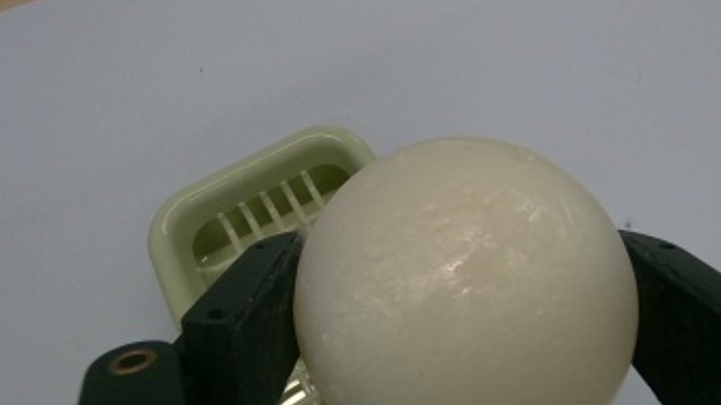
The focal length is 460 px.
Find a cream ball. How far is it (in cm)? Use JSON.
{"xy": [466, 302], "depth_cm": 7.3}
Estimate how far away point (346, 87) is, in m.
0.220
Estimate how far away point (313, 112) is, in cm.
21.4
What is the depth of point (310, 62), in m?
0.226
